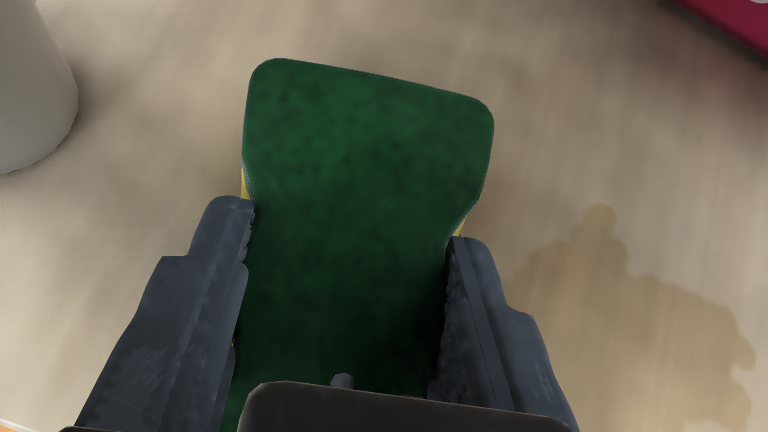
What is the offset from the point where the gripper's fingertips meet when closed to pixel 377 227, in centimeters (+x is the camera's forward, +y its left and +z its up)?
(-1.0, -0.9, 0.9)

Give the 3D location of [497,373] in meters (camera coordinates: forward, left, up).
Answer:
(0.111, -0.021, -0.029)

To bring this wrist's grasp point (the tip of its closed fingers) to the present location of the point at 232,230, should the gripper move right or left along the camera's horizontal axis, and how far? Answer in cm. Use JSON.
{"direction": "left", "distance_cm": 2.3}

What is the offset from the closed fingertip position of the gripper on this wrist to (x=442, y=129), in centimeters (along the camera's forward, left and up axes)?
(0.1, -2.5, 3.5)

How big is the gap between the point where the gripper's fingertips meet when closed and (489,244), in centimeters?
5.2

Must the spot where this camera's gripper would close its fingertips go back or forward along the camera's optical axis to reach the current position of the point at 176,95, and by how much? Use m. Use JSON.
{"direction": "forward", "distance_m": 0.025}

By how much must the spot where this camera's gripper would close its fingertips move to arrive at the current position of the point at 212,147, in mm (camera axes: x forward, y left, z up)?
(22, 40, 32)

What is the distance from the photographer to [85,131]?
17.3 cm

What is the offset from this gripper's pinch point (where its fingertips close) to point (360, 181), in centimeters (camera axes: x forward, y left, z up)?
(-0.7, -0.4, 2.1)

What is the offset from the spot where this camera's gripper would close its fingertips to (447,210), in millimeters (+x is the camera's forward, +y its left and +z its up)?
(-6, -26, 14)

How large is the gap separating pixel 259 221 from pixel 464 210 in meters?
0.05

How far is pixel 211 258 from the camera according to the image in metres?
0.12

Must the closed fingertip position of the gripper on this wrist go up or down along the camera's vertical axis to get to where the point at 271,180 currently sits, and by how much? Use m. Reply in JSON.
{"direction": "up", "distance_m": 0.021}

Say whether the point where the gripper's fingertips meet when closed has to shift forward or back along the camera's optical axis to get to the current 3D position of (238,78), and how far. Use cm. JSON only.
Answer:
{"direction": "forward", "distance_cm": 3.0}

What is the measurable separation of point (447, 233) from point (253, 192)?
4.8cm

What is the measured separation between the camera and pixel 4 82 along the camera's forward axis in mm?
135

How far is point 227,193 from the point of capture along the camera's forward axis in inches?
6.93

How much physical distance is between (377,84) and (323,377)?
7.5 centimetres

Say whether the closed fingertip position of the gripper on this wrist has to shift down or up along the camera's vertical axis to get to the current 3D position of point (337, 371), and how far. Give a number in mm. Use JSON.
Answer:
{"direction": "down", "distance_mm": 22}

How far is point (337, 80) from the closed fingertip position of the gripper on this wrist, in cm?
4.7
